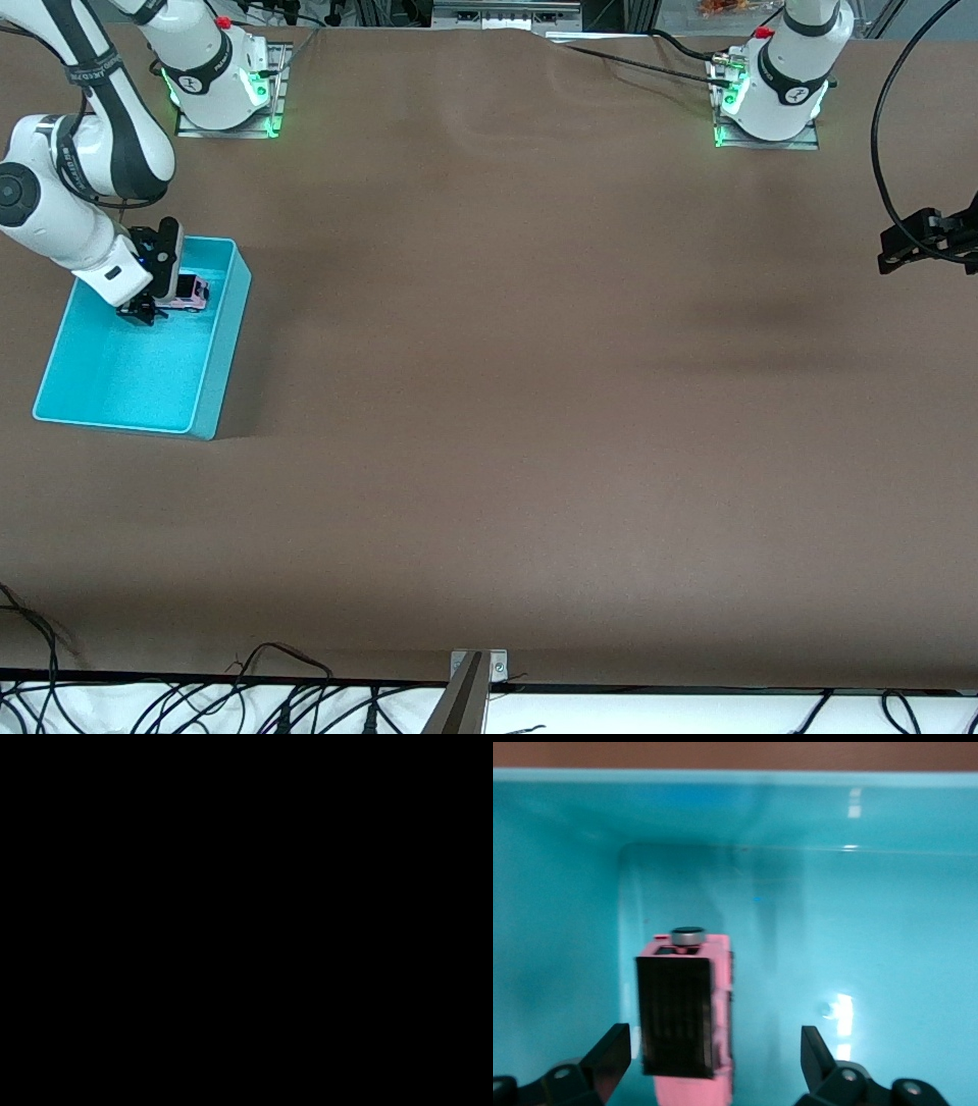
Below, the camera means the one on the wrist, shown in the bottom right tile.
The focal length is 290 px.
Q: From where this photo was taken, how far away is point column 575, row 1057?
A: 16.7 centimetres
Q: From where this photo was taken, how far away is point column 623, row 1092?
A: 21.1 centimetres
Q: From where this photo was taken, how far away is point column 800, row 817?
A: 14.2 centimetres
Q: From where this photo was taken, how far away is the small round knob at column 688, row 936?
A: 15.0 centimetres
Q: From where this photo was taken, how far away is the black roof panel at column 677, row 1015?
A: 14.1 centimetres
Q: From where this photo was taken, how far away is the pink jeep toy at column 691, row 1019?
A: 14.0 centimetres
